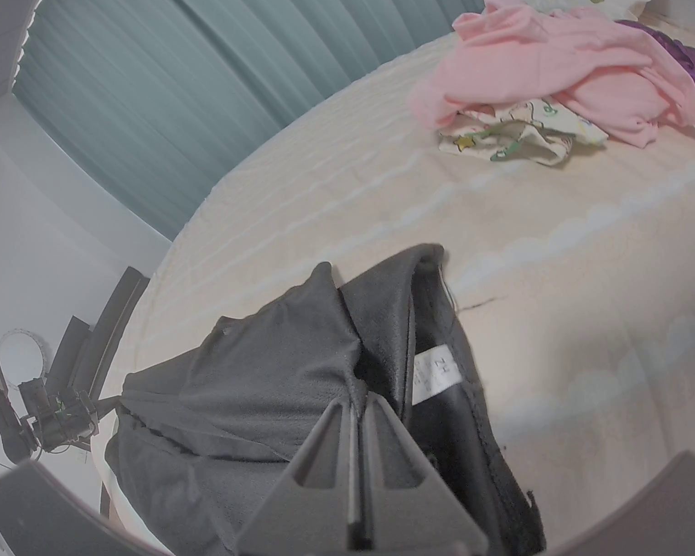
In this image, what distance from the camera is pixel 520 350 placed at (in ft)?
0.296

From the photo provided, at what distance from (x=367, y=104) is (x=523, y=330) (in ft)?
1.814

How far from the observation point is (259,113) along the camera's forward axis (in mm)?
1211

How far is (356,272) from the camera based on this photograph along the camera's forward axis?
180mm

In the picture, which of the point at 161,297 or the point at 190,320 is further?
the point at 161,297

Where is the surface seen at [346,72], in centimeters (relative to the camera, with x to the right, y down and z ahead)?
(-0.8, -111.0, 102.6)

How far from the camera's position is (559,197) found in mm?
112

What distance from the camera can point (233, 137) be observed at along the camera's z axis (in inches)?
52.25

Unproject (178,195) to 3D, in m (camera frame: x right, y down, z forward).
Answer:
(-1.448, -0.693, 1.693)

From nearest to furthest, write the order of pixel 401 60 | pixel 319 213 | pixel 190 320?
pixel 319 213
pixel 190 320
pixel 401 60

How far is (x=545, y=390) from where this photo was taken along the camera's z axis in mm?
76

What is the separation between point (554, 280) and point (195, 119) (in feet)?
6.177

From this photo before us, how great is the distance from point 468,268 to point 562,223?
0.208 ft

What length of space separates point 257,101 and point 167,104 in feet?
2.165

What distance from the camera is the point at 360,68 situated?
1.007m

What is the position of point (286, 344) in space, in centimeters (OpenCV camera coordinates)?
(-4.1, 4.5, 15.6)

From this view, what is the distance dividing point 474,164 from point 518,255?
0.331 ft

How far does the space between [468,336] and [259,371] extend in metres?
0.137

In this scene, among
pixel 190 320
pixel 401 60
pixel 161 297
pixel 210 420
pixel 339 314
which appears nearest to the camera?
pixel 339 314

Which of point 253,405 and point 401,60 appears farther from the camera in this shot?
point 401,60

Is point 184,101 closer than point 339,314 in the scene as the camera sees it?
No

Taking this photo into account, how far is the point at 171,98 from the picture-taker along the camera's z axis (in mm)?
1070

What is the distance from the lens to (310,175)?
0.356m
